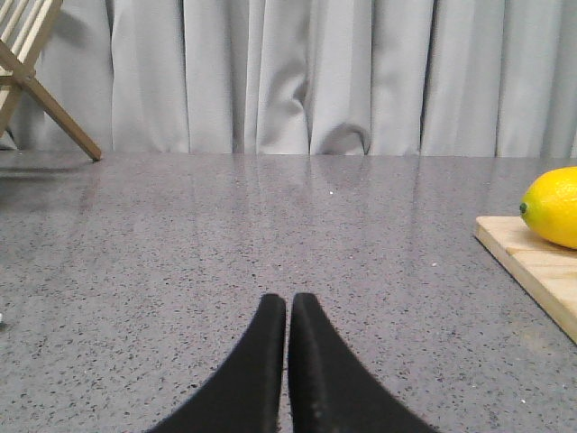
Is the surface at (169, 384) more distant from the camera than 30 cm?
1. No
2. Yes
1
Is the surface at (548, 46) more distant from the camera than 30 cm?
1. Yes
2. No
1
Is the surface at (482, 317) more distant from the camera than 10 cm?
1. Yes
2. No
1
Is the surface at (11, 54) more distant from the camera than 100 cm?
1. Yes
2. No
2
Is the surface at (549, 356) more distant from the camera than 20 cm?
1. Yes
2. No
1
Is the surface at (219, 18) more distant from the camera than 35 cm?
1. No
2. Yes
2
